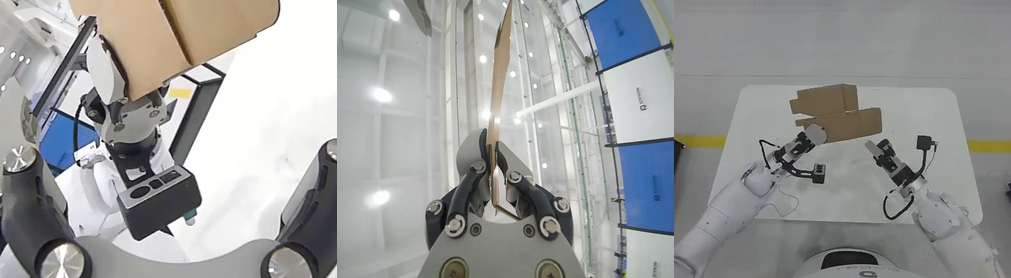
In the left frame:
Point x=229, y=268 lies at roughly 0.066 metres from the camera.
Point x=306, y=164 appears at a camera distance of 0.421 metres.
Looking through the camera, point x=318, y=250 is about 0.070 metres away.
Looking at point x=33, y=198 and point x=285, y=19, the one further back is point x=285, y=19.
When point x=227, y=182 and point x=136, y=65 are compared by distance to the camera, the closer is point x=136, y=65.
